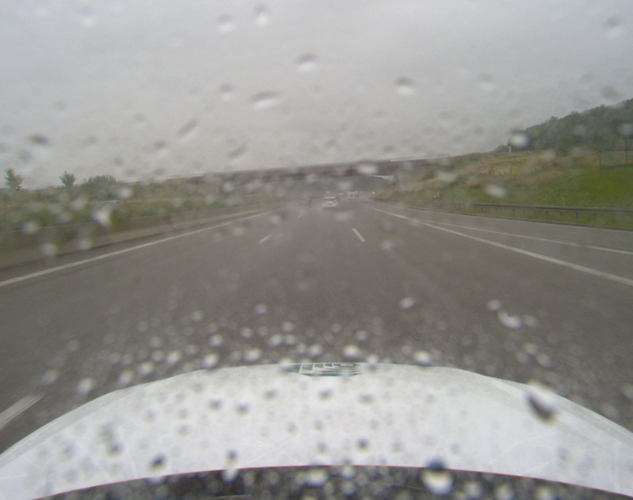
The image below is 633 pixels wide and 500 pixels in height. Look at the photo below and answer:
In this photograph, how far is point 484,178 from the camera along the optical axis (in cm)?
4956

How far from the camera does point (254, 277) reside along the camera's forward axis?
8.42 meters

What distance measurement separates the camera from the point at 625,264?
9.56 metres

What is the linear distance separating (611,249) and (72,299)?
1253 centimetres

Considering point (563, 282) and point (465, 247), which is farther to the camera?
point (465, 247)

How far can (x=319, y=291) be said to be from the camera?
7.27 meters

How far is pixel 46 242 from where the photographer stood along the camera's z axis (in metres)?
11.7

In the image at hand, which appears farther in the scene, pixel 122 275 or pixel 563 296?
pixel 122 275

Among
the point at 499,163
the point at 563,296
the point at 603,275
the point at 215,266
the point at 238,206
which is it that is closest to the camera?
the point at 563,296

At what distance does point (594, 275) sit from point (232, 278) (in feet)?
22.0

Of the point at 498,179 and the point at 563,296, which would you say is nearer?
the point at 563,296

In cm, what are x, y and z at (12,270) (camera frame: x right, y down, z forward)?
(-663, 40, 990)

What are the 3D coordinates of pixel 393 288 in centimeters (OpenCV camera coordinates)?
(125, 60, 742)

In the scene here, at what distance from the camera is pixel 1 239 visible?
10091 millimetres

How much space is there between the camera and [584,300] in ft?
21.0

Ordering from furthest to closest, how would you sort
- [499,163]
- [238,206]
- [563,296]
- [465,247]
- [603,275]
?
[499,163] > [238,206] > [465,247] > [603,275] > [563,296]

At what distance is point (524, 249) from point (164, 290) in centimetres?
928

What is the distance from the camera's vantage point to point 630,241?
544 inches

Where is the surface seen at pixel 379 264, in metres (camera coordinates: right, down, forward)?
(1.39, 0.28, 10.07)

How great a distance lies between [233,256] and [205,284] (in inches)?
154

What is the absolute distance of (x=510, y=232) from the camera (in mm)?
17011

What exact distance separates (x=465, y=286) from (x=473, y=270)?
1.84m

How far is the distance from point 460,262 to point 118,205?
13.8m
